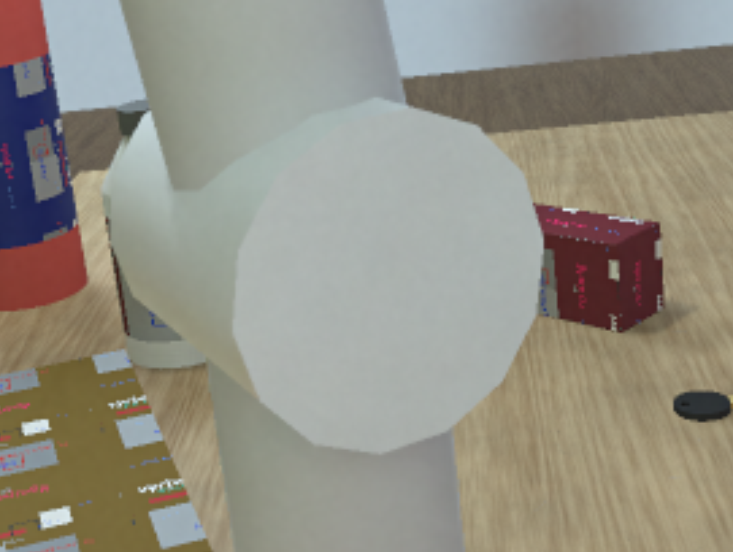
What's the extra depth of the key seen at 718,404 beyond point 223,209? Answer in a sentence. Relative to point 223,209, the key seen at 718,404 is further back by 30.9 cm.
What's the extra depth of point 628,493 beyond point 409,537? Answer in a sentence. Relative to point 409,537, point 628,493 is further back by 20.7 cm.
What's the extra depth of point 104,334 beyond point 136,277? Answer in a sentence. Relative to point 136,277, point 104,334 is further back by 41.5 cm.
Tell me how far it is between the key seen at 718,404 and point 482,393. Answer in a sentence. Measured in 3D, the distance from the key seen at 718,404 to point 482,393 is 30.9 cm.
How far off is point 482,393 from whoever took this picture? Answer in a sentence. The distance from the camera to point 482,393 comes out to 32.4 cm.
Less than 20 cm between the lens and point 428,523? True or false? False
